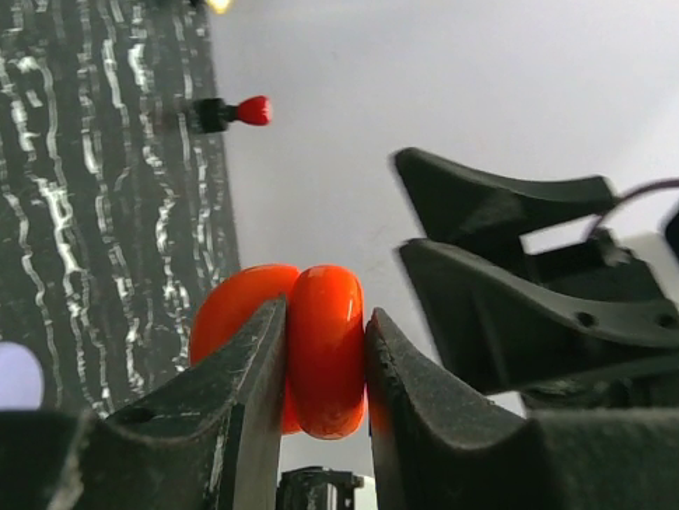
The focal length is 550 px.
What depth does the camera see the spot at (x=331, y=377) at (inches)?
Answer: 5.2
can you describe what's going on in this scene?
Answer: a dark gripper at the bottom is holding a shiny red-orange object between its fingers. behind it there's a black surface with white streaks on the left and a plain pale grey area on the right. another black gripper-like device reaches in from the right, and a few small items sit around the left side and top.
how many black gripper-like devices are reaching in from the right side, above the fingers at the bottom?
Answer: there's one reaching in from the right.
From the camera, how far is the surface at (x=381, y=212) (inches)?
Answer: 30.1
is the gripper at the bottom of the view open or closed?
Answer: mostly closed, around something
